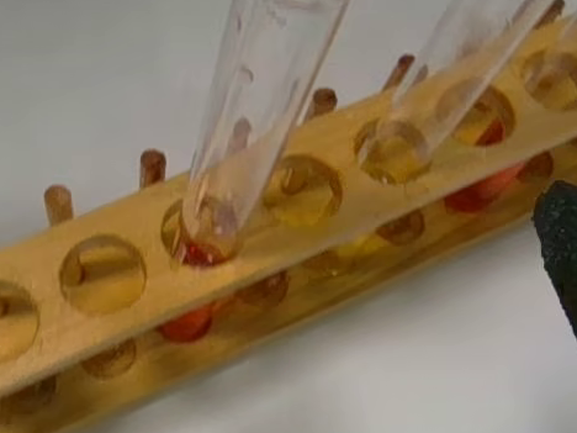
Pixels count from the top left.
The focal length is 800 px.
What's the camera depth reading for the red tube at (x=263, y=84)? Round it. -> Around 14 centimetres
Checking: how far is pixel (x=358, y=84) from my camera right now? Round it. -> Around 35 centimetres
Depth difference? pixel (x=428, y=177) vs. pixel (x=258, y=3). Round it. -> Around 11 centimetres
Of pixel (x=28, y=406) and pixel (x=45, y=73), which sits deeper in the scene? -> Pixel (x=45, y=73)
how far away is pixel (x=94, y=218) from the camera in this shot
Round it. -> Around 21 centimetres
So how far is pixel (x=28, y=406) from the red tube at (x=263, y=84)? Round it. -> Around 16 centimetres
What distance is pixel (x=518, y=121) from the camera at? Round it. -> Around 24 centimetres
